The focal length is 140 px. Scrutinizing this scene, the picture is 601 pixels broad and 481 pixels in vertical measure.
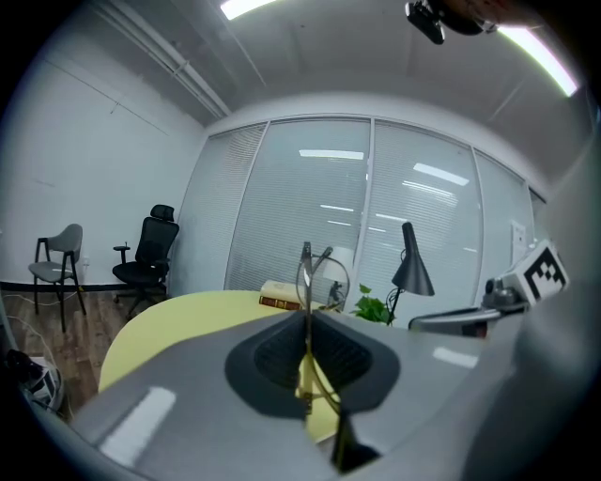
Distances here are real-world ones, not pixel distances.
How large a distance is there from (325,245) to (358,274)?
1.035ft

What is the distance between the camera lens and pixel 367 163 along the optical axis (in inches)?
40.20

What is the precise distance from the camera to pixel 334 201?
1.057m

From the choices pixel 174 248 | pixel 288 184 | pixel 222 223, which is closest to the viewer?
pixel 288 184

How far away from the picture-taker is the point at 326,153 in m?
1.125

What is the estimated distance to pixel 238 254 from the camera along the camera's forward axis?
122.1 centimetres

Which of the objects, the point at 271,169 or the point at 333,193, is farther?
the point at 271,169

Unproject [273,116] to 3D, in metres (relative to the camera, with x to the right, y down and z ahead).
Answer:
(-0.339, -1.451, 1.345)

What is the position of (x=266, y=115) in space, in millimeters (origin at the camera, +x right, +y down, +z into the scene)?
(-446, -1537, 1382)

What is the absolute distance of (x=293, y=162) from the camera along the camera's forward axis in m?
1.195

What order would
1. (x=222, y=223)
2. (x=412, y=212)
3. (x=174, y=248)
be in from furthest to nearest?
1. (x=174, y=248)
2. (x=222, y=223)
3. (x=412, y=212)

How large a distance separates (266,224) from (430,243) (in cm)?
130.5

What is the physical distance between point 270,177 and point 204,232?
3.140 feet

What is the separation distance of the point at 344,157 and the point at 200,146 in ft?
6.974

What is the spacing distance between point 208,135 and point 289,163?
1639 millimetres

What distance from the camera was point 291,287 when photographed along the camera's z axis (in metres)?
0.782

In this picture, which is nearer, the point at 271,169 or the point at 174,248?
the point at 271,169

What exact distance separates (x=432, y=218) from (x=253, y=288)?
5.088 feet

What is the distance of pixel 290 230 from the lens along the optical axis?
3.668 feet

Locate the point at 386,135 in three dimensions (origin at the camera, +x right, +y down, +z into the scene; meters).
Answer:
(0.761, -0.945, 1.002)

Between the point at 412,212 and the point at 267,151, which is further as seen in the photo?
the point at 267,151

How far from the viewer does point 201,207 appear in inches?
57.33

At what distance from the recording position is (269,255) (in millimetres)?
1140
